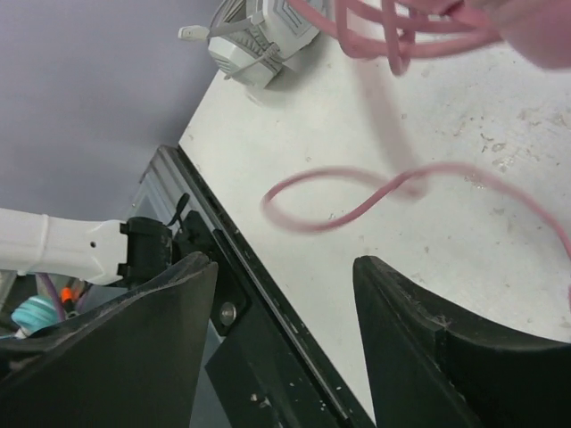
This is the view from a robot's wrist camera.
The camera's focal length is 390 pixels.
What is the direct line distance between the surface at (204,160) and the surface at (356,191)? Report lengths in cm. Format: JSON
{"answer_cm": 30.4}
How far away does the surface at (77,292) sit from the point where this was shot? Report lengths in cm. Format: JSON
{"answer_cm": 80.7}
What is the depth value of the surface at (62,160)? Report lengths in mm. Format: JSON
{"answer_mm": 648}
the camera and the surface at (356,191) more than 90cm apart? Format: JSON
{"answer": false}
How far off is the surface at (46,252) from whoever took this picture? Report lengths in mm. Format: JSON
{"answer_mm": 375}
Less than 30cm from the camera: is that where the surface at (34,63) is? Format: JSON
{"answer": false}
